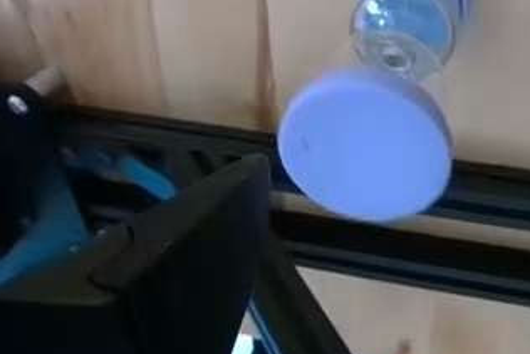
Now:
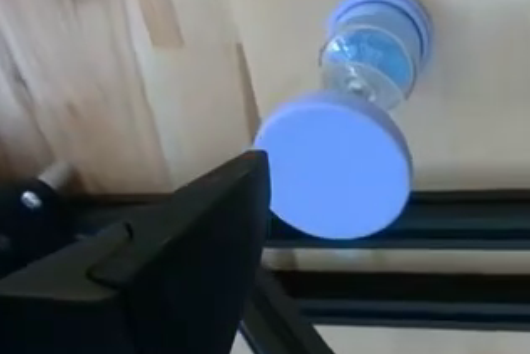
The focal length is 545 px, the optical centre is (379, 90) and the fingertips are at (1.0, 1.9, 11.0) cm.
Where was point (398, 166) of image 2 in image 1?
[440, 160]
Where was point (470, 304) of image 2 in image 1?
[456, 270]
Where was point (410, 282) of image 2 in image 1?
[398, 239]
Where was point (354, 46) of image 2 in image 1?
[394, 10]
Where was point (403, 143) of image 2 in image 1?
[449, 135]
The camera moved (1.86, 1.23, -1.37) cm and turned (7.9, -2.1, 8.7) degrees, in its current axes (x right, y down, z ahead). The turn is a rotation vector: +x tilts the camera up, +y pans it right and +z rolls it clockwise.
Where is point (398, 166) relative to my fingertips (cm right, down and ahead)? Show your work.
In image 1: (440, 160)
Lens distortion: small
Without the rotation = (440, 160) rotated by (-7.9, 2.1, -8.7) degrees = (478, 227)
Parallax in x = 478 - 398 = 80 px
Pixels from centre = 478 - 379 = 99 px
Depth = (focal length * move right - pixels from centre * move ahead) / parallax = (545 * 1.86 - 99 * (-1.37)) / 80 = (1013.7 - (-135.63)) / 80 = 1149.33 / 80 = 14.4 cm
Right of the camera = (x - centre x) * depth / focal length = (398 - 379) * 14.4 / 545 = 0.5 cm
Down from the camera = (y - centre y) * depth / focal length = (166 - 90) * 14.4 / 545 = 2.0 cm
From the fingertips = (right, down, depth) - fingertips = (0.5, 2.0, 14.4) - (1.0, 1.9, 11.0) = (-0.5, 0.1, 3.4) cm
Between the fingers? no
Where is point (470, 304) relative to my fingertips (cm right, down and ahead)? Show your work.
In image 1: (456, 270)
Lens distortion: small
Without the rotation = (456, 270) rotated by (-7.9, 2.1, -8.7) degrees = (515, 343)
Parallax in x = 515 - 470 = 45 px
Pixels from centre = 515 - 379 = 136 px
Depth = (focal length * move right - pixels from centre * move ahead) / parallax = (545 * 1.86 - 136 * (-1.37)) / 45 = (1013.7 - (-186.32)) / 45 = 1200.02 / 45 = 26.7 cm
Right of the camera = (x - centre x) * depth / focal length = (470 - 379) * 26.7 / 545 = 4.5 cm
Down from the camera = (y - centre y) * depth / focal length = (304 - 90) * 26.7 / 545 = 10.5 cm
From the fingertips = (right, down, depth) - fingertips = (4.5, 10.5, 26.7) - (1.0, 1.9, 11.0) = (3.5, 8.6, 15.7) cm
Between the fingers? no
